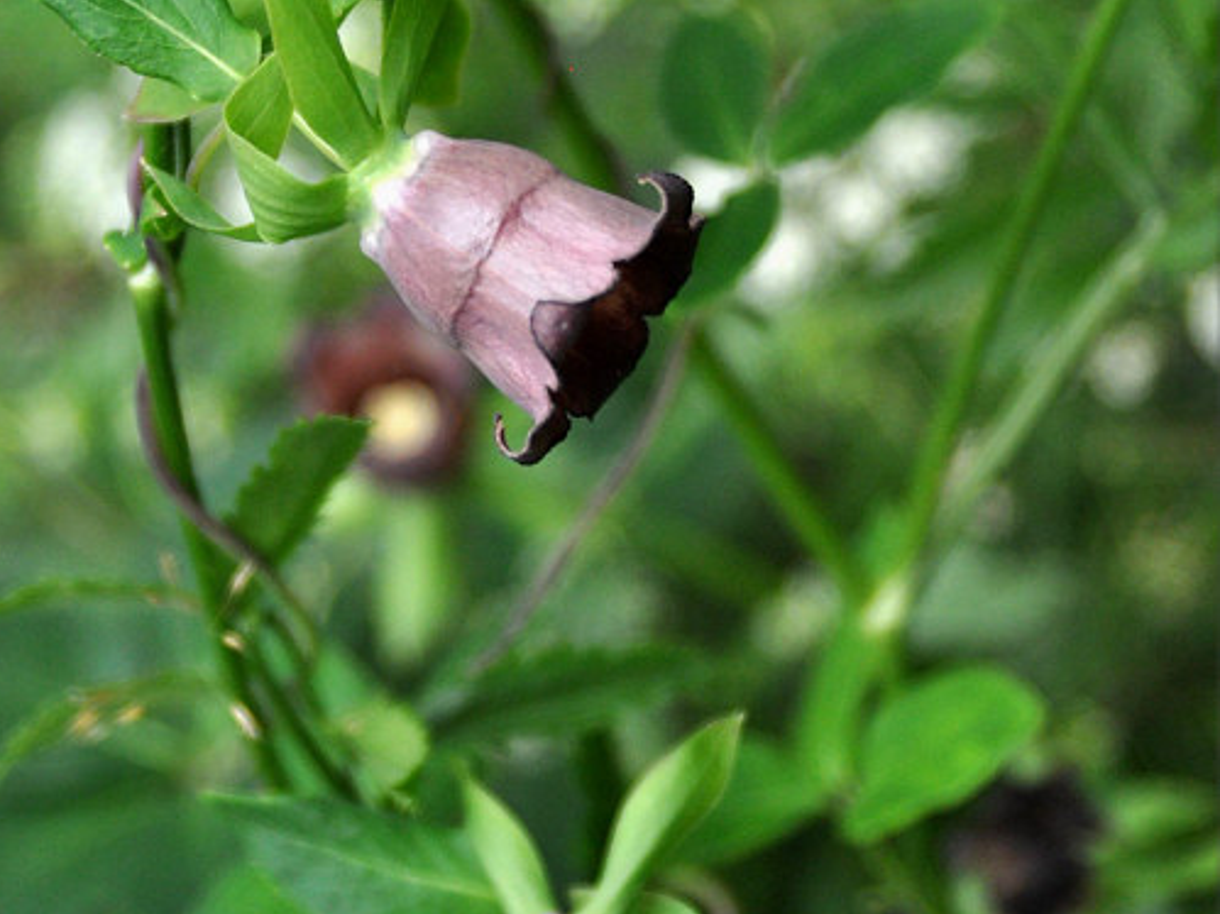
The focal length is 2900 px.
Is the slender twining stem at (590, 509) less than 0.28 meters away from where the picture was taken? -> no
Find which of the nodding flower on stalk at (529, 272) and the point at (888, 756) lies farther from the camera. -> The point at (888, 756), I'd say.
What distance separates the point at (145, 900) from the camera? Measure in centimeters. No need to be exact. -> 52 centimeters, roughly.
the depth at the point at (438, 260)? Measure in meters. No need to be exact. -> The depth is 0.27 meters.
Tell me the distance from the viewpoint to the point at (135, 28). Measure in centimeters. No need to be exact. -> The depth is 27 centimeters.
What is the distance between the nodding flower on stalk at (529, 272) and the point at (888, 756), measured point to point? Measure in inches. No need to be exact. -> They're about 7 inches apart.
